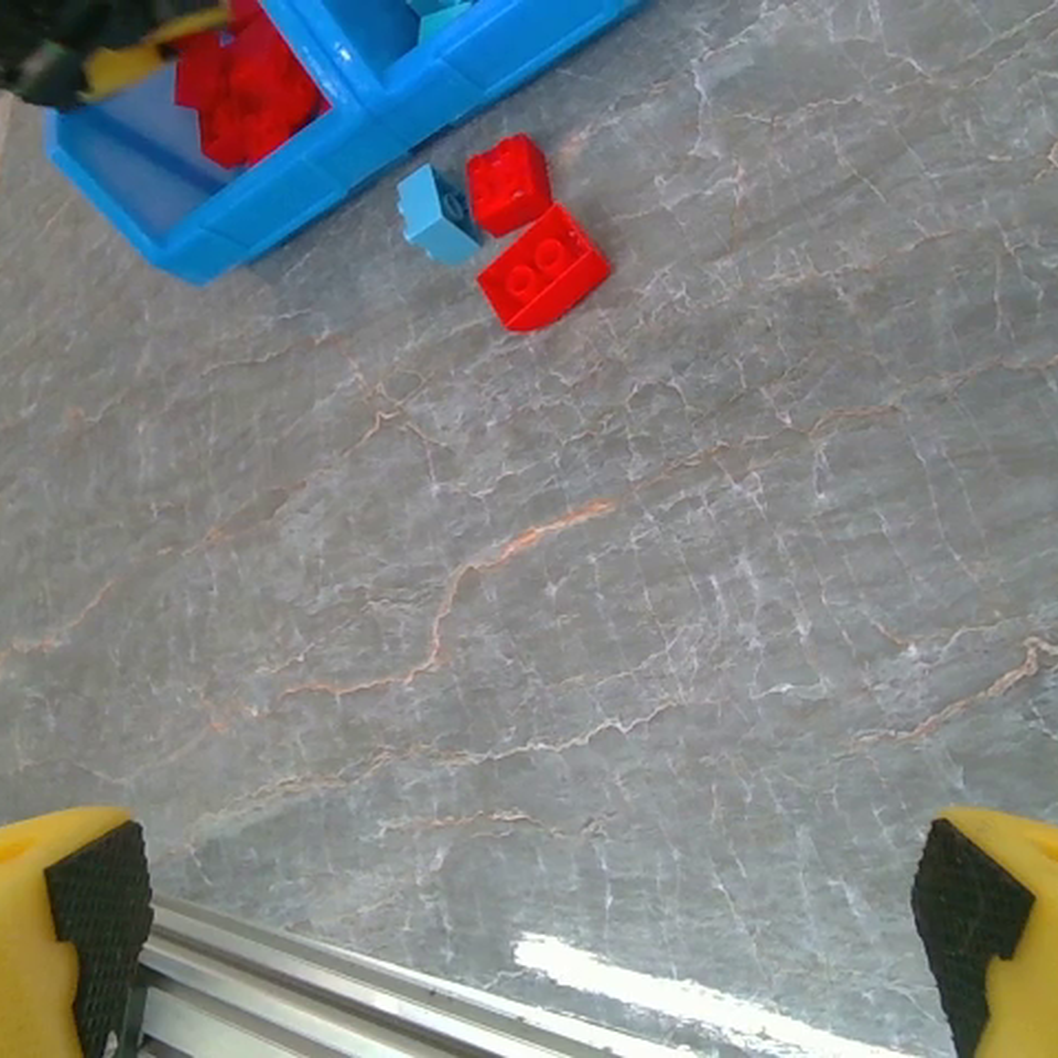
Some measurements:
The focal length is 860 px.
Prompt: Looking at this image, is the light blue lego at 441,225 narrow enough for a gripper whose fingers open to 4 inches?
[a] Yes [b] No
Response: [a] Yes

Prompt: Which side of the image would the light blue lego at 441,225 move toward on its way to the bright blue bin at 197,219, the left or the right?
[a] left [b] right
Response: [a] left

